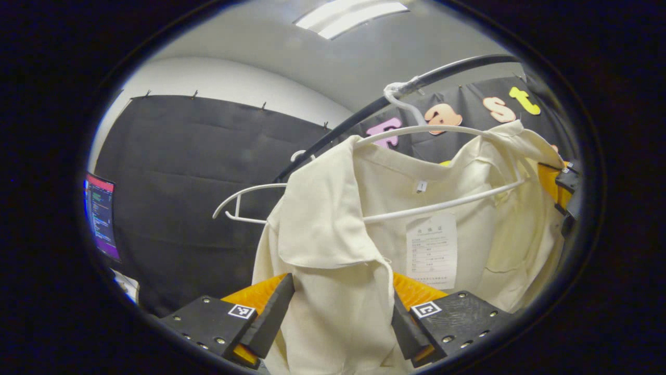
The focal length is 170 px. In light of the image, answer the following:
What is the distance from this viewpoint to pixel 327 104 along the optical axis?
1.793 meters

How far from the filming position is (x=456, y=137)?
0.644 meters

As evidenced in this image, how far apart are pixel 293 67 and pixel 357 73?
759 millimetres

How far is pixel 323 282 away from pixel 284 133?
1235 mm

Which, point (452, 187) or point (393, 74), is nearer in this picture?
point (452, 187)

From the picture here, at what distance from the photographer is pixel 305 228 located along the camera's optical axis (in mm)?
137

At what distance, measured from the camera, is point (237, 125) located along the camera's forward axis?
3.075 ft

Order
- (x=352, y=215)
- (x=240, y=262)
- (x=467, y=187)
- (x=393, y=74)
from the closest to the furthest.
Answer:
1. (x=352, y=215)
2. (x=467, y=187)
3. (x=240, y=262)
4. (x=393, y=74)

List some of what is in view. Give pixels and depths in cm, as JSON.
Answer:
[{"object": "curved black rail", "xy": [364, 112], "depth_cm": 24.3}]

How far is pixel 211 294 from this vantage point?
0.574 meters

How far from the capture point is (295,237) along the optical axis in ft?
0.457

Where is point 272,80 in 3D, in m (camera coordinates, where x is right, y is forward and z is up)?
(-0.653, 1.373, 1.366)

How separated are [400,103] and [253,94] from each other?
1550 millimetres

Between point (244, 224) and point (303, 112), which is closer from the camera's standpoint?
point (244, 224)

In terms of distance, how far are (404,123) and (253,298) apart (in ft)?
3.722

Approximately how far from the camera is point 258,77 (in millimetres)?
1262

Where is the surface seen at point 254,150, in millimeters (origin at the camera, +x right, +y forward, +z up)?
(-506, 975, 289)

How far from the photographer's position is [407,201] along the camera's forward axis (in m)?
0.174
